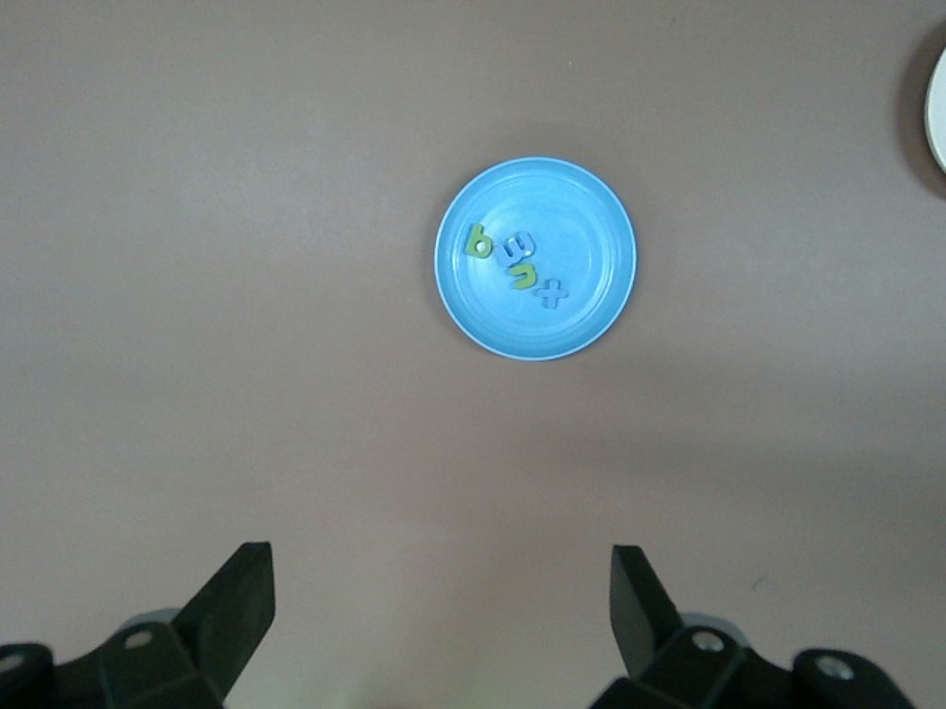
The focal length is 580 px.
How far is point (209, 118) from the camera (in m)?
0.578
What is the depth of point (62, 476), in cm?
64.2
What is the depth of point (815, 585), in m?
0.638
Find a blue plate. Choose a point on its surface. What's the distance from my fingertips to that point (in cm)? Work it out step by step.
Where the fingertips would meet: pixel (441, 577), depth ≈ 16.4 cm
Blue plate: pixel (537, 251), depth ≈ 58.5 cm
Ahead = object depth − fingertip depth = 58.5 − 16.4 = 42.1 cm
Right of the fingertips ≈ 7.1 cm
Down from the fingertips ≈ -17.4 cm
Total distance = √(ahead² + right² + down²) = √(42.1² + 7.1² + (-17.4)²) = 46.1 cm
